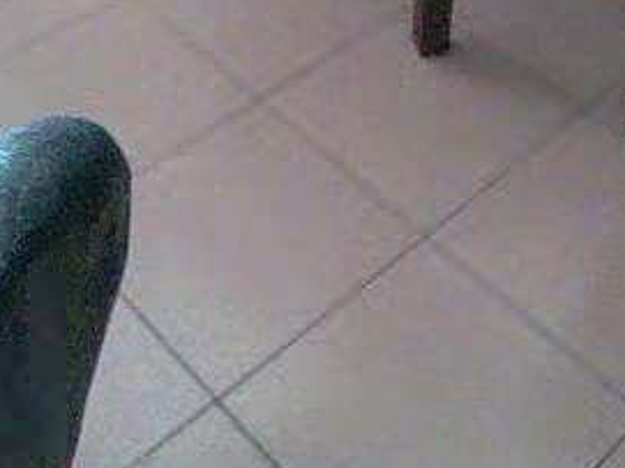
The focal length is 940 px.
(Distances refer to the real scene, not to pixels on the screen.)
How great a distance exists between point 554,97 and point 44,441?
42.01 inches

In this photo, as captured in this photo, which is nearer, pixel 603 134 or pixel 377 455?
pixel 377 455

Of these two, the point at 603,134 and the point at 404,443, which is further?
the point at 603,134

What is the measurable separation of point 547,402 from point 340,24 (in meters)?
0.54

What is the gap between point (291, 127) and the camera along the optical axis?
42.01 inches

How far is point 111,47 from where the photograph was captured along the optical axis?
115.0 cm

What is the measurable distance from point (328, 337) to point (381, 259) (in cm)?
10.2

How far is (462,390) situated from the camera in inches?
34.87

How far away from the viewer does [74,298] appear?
3.44 inches

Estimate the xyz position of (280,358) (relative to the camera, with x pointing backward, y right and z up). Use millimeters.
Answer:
(-907, -28, -115)

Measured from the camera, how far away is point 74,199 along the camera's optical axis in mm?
86

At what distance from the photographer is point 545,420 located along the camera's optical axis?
868 millimetres

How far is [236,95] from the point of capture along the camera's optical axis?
109.7 cm

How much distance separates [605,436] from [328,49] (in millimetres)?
557

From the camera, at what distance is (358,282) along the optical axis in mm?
949

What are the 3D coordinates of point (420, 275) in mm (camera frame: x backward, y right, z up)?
(-952, 111, -41)

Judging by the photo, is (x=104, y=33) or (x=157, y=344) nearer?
(x=157, y=344)

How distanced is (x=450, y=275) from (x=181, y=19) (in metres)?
0.49

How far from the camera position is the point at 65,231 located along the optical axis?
0.272 feet

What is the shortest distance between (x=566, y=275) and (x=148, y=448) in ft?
1.43

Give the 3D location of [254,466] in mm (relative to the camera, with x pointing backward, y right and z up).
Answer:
(-852, -48, -201)
